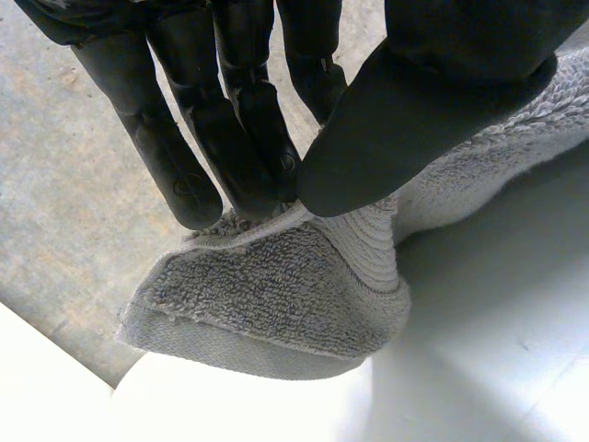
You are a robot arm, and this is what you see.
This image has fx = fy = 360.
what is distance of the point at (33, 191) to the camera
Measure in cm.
Looks like 56.6 centimeters.
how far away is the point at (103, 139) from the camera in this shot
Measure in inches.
Roughly 23.0 inches from the viewpoint.
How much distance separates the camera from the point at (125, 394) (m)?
About 0.563 meters from the camera.
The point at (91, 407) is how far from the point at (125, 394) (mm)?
Straight line: 49 millimeters.
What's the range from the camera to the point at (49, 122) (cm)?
Roughly 55.9 centimeters from the viewpoint.
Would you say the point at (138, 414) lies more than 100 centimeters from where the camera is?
Nope
